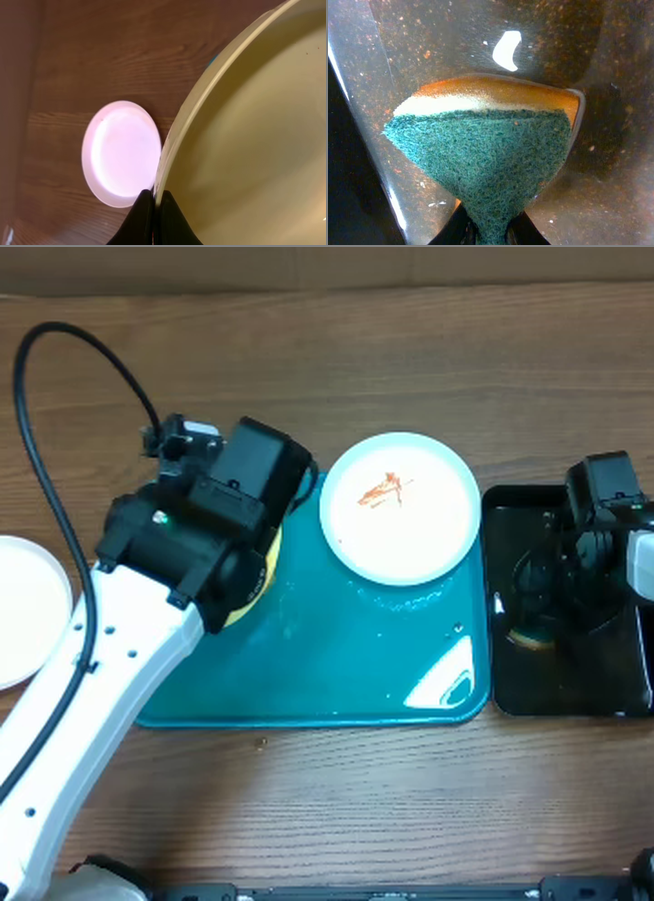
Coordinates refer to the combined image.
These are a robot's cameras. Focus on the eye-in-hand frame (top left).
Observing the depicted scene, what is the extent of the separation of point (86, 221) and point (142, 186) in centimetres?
16.4

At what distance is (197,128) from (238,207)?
0.203 ft

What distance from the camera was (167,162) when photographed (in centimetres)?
8.5

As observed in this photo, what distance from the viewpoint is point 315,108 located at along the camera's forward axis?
0.430 ft

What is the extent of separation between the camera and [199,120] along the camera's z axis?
0.105 meters

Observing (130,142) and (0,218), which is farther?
(0,218)

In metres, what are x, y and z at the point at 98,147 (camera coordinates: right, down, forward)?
(-0.127, 0.049, 0.432)

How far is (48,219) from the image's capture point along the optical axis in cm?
49.7

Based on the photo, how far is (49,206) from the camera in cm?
50.0

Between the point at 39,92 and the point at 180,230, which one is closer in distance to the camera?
the point at 180,230

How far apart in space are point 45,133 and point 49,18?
32.7cm

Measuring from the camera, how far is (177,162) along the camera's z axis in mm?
106

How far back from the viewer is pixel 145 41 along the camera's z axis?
0.415 metres

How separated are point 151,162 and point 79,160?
7.56 inches

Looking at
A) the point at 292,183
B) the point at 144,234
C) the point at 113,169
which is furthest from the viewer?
the point at 113,169

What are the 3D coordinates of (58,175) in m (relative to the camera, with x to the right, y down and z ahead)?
(-0.242, 0.123, 0.498)

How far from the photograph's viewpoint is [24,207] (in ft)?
1.817
